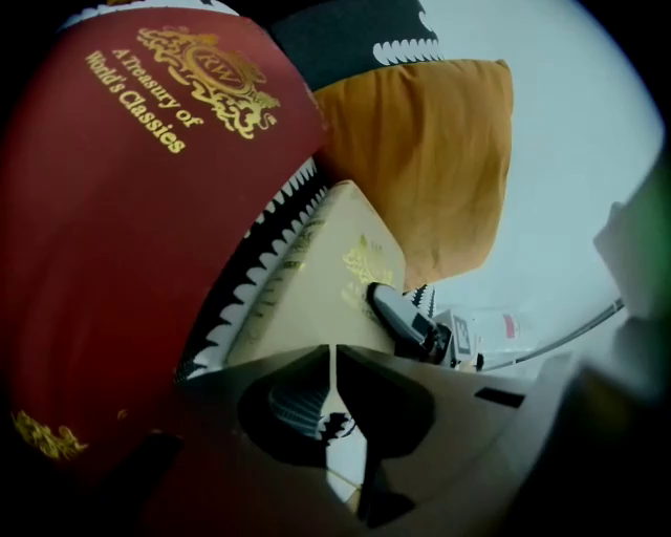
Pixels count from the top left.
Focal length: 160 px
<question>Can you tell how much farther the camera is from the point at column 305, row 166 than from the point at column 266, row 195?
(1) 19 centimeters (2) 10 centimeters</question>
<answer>(2) 10 centimeters</answer>
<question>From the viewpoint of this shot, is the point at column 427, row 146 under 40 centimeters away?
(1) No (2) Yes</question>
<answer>(2) Yes</answer>
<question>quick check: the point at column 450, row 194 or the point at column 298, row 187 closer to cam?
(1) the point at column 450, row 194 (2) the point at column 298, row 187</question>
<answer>(2) the point at column 298, row 187</answer>
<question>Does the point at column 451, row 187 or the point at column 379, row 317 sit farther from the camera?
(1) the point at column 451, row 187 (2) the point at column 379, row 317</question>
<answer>(1) the point at column 451, row 187</answer>
